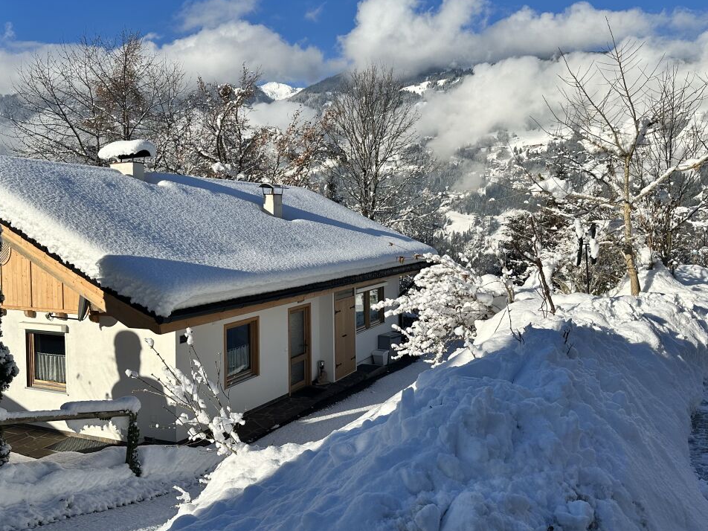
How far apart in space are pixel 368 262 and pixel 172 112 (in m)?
19.6

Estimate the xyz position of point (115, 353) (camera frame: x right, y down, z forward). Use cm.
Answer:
(-408, 150, 987)

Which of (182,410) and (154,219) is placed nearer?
(182,410)

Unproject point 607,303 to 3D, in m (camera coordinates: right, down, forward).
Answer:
(4.62, 0.69, 10.61)

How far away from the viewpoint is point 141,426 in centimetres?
969

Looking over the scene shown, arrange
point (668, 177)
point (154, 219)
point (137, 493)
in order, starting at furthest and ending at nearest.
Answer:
point (668, 177) → point (154, 219) → point (137, 493)

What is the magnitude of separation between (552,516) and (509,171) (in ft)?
44.7

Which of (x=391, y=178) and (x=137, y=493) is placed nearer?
(x=137, y=493)

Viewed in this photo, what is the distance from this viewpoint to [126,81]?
2656cm

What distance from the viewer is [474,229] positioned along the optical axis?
47020mm

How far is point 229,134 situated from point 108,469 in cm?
2436

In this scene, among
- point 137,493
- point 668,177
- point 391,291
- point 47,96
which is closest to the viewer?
point 137,493

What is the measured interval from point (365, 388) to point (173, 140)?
784 inches

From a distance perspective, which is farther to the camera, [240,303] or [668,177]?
[668,177]

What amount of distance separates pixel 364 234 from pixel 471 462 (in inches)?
530

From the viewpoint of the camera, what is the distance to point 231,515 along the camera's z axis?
444 cm

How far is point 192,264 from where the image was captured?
32.4ft

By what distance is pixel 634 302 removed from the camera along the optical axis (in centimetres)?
1092

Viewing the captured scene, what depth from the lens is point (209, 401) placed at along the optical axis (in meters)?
9.75

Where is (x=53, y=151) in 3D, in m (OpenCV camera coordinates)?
(-13.12, -5.00, 24.83)

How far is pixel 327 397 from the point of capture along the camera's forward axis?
1213 cm

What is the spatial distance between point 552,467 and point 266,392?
8495 millimetres

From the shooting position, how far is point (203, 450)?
887 centimetres
